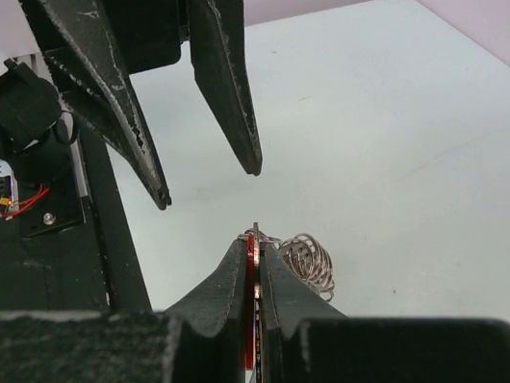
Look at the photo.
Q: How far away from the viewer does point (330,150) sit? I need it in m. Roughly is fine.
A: Approximately 0.53 m
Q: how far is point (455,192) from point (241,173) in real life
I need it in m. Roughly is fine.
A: Approximately 0.28 m
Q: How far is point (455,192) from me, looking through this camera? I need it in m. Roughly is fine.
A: Approximately 0.49 m
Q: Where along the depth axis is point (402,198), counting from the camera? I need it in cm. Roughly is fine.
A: Approximately 48 cm
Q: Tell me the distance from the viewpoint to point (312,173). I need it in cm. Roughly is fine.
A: Approximately 50 cm
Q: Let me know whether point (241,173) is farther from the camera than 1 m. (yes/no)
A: No
